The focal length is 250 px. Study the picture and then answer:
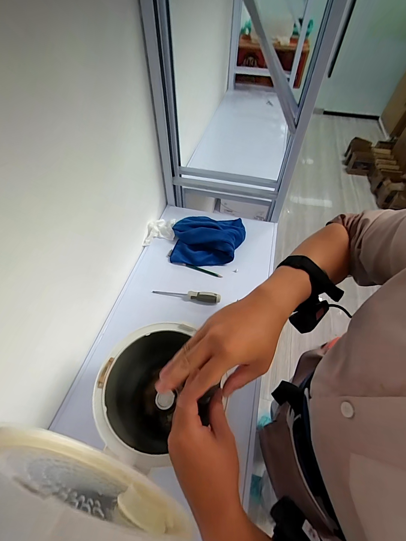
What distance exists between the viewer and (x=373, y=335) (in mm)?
280

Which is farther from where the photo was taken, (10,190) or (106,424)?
(10,190)

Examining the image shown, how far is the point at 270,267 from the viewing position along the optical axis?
786mm

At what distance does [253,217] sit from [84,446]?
6.995 ft

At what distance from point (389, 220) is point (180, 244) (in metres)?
0.563

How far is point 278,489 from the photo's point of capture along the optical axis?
0.516m

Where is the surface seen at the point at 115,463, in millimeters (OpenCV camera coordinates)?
(-109, 239, 308)

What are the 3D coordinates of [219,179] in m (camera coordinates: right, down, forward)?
(0.059, -0.322, 0.887)

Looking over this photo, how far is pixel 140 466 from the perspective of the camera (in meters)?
0.328

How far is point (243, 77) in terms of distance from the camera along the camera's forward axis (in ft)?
5.912

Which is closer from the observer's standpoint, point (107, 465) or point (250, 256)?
point (107, 465)

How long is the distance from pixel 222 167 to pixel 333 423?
1.945m

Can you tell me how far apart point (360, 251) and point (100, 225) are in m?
0.733

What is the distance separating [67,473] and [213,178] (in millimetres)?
857

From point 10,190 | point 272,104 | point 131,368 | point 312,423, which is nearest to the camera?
point 312,423

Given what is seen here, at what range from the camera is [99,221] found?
0.807 meters

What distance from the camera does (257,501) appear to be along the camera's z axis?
1.115 metres

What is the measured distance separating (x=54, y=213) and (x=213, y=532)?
0.797m

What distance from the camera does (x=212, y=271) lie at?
75.0 centimetres

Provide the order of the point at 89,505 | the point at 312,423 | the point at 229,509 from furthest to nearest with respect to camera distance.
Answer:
the point at 312,423 → the point at 229,509 → the point at 89,505

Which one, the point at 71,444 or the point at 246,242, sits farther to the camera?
the point at 246,242

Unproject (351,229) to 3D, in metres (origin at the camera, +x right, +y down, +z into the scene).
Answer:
(0.233, -0.064, 0.391)

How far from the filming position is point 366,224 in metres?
0.373
